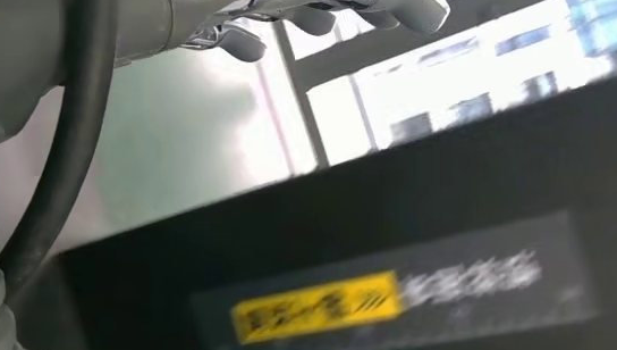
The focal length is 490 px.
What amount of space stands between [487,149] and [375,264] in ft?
0.23

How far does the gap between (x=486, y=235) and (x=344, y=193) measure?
63 mm

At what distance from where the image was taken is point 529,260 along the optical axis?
0.20 m

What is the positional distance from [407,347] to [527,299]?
57 millimetres

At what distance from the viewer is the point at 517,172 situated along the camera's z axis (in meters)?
0.19

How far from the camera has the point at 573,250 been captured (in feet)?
0.62

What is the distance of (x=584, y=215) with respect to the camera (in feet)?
0.61

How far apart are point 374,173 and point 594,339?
0.11 meters

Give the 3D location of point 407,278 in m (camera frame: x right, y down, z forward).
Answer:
(0.044, 0.046, 0.216)

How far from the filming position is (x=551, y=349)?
19.8 centimetres

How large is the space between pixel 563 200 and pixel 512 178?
0.02 meters

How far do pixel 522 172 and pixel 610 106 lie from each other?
40mm

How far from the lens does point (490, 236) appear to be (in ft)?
0.66

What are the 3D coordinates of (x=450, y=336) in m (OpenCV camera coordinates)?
(0.062, 0.070, 0.212)

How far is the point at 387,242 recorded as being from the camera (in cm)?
21.7

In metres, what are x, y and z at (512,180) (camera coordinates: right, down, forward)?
(0.082, 0.002, 0.195)

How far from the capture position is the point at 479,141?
0.649 feet

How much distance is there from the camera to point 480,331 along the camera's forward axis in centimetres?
20.7
